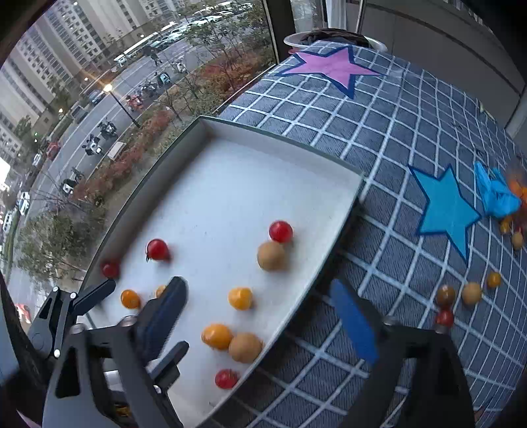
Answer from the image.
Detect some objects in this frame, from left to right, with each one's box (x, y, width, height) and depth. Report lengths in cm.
1. white tray: [83, 117, 278, 311]; 20.9 cm
2. brown round fruit: [121, 289, 20, 20]; 17.1 cm
3. red cherry tomato: [146, 239, 24, 22]; 18.3 cm
4. brown round fruit: [201, 324, 32, 26]; 14.2 cm
5. red cherry tomato: [215, 369, 24, 20]; 13.1 cm
6. brown round fruit: [228, 287, 25, 23]; 15.4 cm
7. brown round fruit: [229, 333, 34, 31]; 13.5 cm
8. brown round fruit: [257, 241, 30, 30]; 16.0 cm
9. red cherry tomato: [269, 220, 24, 23]; 16.9 cm

